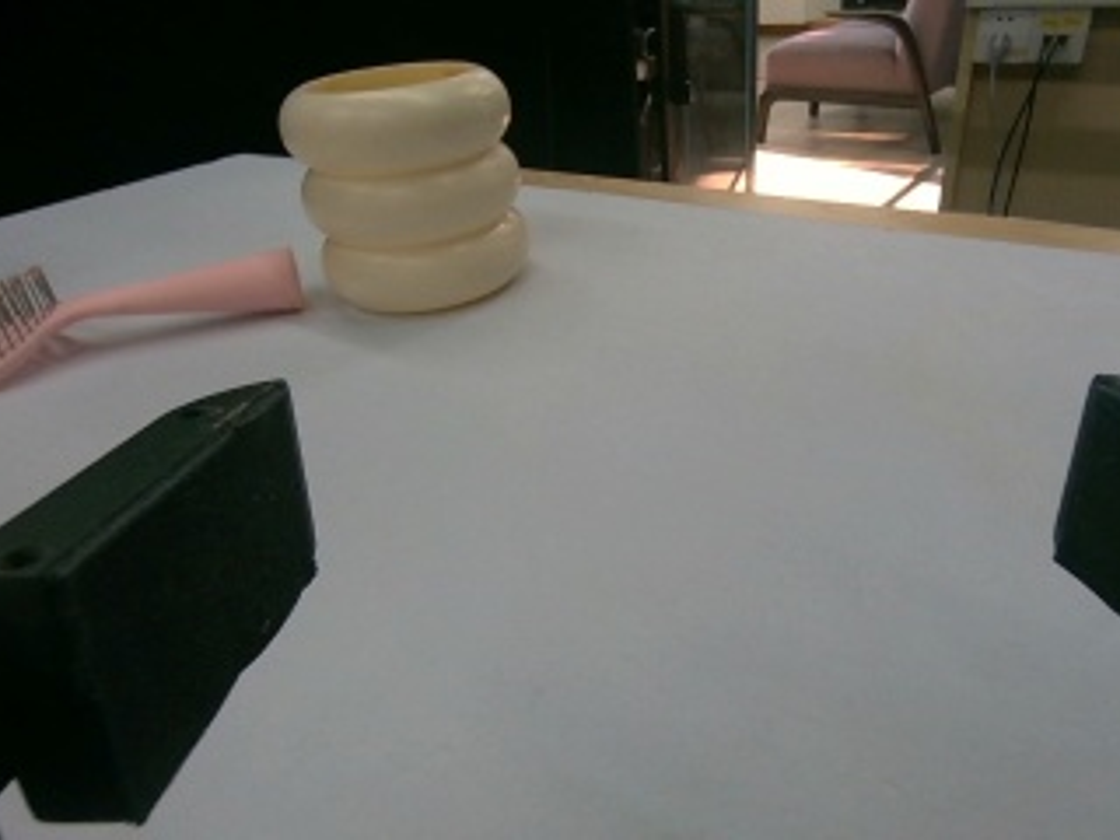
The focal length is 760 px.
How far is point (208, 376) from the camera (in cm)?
32.5
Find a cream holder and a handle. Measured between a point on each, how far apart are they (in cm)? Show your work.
Cream holder: at (397, 127), depth ~ 31.6 cm
Handle: at (250, 285), depth ~ 36.1 cm
Difference in the image plane ~ 10.2 cm
Depth difference = 36.1 - 31.6 = 4.5 cm
Total distance = sqrt(difference in the image plane**2 + depth difference**2) = sqrt(10.2**2 + 4.5**2) = 11.1 cm
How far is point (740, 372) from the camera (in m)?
0.291
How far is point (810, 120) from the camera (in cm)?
383.9
